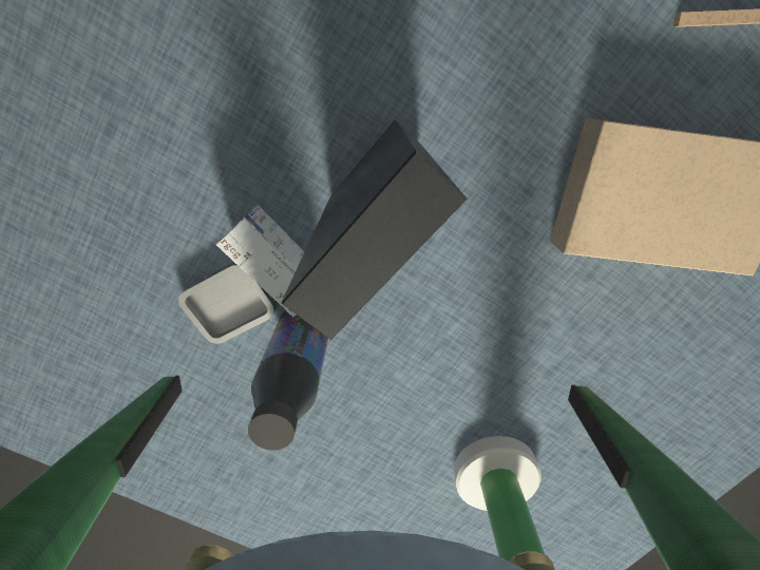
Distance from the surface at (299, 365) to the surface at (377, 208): 0.189 m
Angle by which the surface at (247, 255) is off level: 0 degrees
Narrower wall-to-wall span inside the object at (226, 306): 0.047 m
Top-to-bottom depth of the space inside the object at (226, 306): 0.008 m
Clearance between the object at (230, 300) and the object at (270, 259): 0.011 m
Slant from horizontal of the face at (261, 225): 89 degrees
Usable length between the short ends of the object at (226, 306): 0.061 m
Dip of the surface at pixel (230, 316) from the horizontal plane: 0 degrees
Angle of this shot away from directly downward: 23 degrees
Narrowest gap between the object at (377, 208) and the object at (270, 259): 0.051 m
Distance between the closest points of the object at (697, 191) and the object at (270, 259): 0.196 m
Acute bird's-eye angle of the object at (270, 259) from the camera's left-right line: 49 degrees
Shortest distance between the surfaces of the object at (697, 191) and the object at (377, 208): 0.125 m
